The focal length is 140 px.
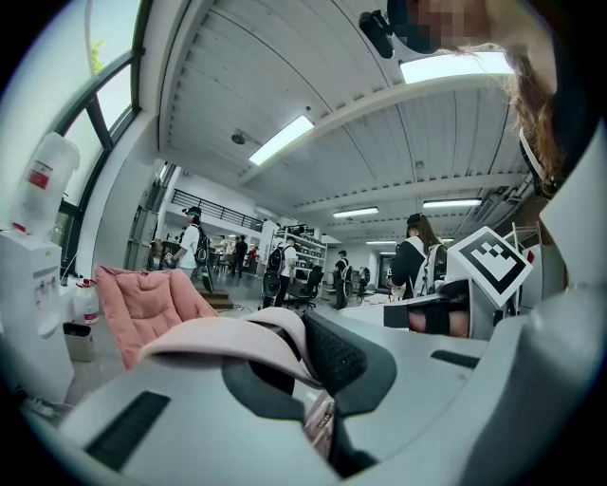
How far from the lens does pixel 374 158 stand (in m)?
2.13

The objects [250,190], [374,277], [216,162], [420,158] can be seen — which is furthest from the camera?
[374,277]

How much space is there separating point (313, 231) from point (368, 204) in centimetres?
203.0

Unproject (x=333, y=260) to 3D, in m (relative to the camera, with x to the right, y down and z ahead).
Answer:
(1.187, 0.770, 5.338)

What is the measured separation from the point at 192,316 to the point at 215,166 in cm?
324.4

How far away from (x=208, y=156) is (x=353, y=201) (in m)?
3.48

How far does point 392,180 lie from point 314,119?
197.6 centimetres

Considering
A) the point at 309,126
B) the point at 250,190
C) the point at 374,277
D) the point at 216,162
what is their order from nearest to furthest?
the point at 309,126, the point at 216,162, the point at 250,190, the point at 374,277

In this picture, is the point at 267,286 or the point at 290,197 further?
the point at 290,197

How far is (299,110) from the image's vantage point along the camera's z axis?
150.9cm

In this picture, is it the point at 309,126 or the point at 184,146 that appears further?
the point at 184,146

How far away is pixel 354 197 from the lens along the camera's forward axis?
3.37 metres

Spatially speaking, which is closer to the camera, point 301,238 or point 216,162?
point 216,162

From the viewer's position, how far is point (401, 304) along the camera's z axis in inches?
4.04

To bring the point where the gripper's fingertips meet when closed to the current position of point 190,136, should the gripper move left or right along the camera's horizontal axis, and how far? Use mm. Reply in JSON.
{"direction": "left", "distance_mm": 2048}

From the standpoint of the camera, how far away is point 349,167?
8.145 feet

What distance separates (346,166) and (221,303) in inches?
140.41

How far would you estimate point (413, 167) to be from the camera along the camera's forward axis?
2.05 metres

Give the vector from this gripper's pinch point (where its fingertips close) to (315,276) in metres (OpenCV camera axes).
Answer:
(0.340, 0.892, 3.545)

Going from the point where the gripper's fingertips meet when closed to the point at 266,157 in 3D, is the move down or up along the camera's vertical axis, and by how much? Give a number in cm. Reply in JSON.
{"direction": "up", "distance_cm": 133.2}

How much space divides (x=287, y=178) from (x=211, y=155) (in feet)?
5.67

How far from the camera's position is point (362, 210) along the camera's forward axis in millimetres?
3374

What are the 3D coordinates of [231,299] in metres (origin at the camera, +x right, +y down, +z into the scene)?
(-1.636, 1.391, 3.053)

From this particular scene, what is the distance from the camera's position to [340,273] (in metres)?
3.93

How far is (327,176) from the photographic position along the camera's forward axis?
2856 mm

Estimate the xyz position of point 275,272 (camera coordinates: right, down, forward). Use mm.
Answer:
(-478, 595, 2562)

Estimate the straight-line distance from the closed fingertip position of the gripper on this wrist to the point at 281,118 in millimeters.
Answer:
2350
